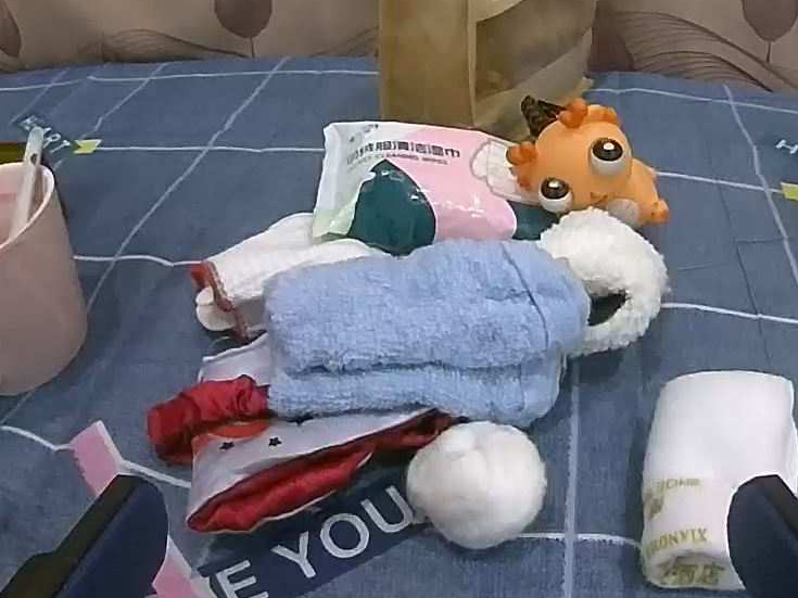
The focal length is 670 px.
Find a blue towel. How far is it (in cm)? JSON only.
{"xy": [409, 343], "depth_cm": 21.9}
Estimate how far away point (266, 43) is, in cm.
56.2
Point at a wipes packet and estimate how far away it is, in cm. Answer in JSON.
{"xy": [409, 191], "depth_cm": 30.3}
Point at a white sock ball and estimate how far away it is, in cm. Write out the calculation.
Location: (477, 484)
Edge pixels: (432, 526), (529, 438)
Apparent size = √((529 - 432)² + (526 - 438)²) = 131 px
True size ≈ 4.2 cm
Distance from the camera = focal length · true size / apparent size = 670 · 4.2 / 131 = 21.5 cm
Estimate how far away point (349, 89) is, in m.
0.49
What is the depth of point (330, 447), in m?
0.21
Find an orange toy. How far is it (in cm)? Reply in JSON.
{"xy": [589, 169], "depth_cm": 29.5}
